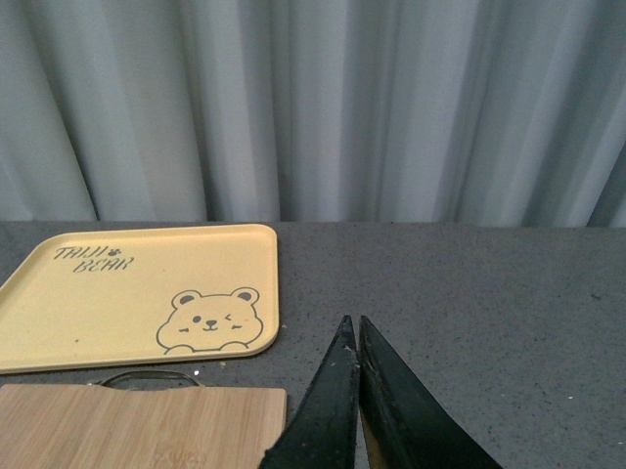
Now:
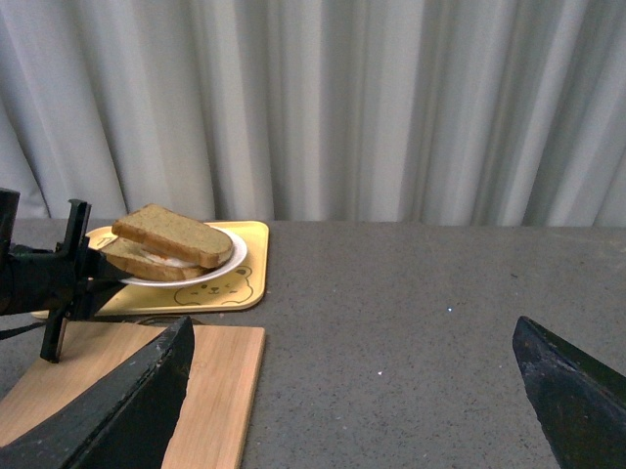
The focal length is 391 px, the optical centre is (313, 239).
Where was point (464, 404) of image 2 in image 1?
out of view
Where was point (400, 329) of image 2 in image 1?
[469, 383]
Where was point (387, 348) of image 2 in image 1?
[458, 414]
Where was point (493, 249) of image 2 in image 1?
[558, 259]
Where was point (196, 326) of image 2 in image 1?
[188, 389]
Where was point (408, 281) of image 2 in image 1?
[464, 307]
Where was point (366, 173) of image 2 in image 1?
[396, 163]
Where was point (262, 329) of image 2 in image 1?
[283, 392]
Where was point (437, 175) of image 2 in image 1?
[483, 165]
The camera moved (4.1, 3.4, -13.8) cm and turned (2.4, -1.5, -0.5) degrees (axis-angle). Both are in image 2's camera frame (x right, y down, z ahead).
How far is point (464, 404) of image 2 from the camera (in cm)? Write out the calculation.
In image 1: out of view, so can't triangulate
Depth by eye ≈ 38.5 cm
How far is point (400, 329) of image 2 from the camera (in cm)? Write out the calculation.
In image 1: (469, 383)
Lens distortion: small
Without the rotation = (469, 383) rotated by (-2.4, 1.5, 0.5) degrees = (482, 405)
Parallax in x = 482 - 400 = 82 px
Pixels from centre = 482 - 313 = 169 px
Depth = (focal length × move right - pixels from centre × move ahead) / parallax = (391 × 4.1 - 169 × (-13.8)) / 82 = (1603.1 - (-2332.2)) / 82 = 3935.3 / 82 = 48.0 cm
